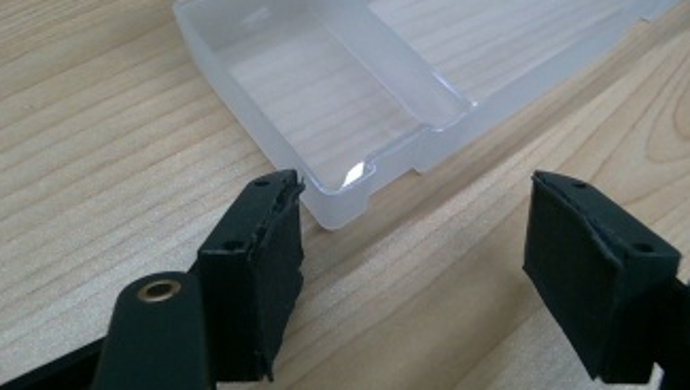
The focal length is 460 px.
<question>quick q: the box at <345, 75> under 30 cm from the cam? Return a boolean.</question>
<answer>true</answer>
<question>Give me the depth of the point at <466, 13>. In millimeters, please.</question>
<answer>It's 153 mm away.</answer>
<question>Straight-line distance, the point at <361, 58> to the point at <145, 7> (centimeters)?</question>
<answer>Estimated: 7 cm.</answer>
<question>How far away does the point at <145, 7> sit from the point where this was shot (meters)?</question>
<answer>0.15 m, roughly.</answer>
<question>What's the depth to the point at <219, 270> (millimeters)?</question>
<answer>Approximately 69 mm.</answer>
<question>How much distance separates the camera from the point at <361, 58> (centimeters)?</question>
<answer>The camera is 14 cm from the point at <361, 58>.</answer>
